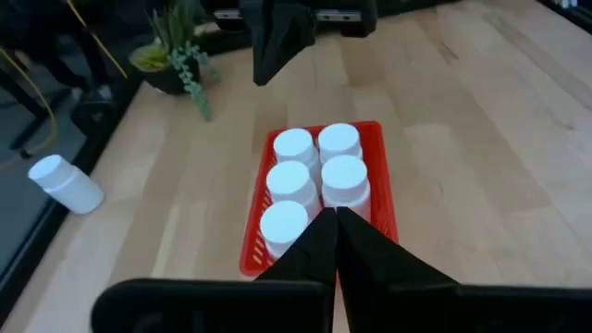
Q1. Which is nearest the camera out of the basket at pixel <384, 199> and the spot at <570, 19>?
A1. the basket at pixel <384, 199>

Q2. Which is nearest the camera out of the spot at <537, 166> and the spot at <280, 72>?
A2. the spot at <537, 166>

Q3. Which is nearest the camera out of the spot at <115, 132> and the spot at <535, 115>?
A3. the spot at <535, 115>

Q4. I want to know how far the spot at <84, 195> is from the camera.
A4. 0.358 m

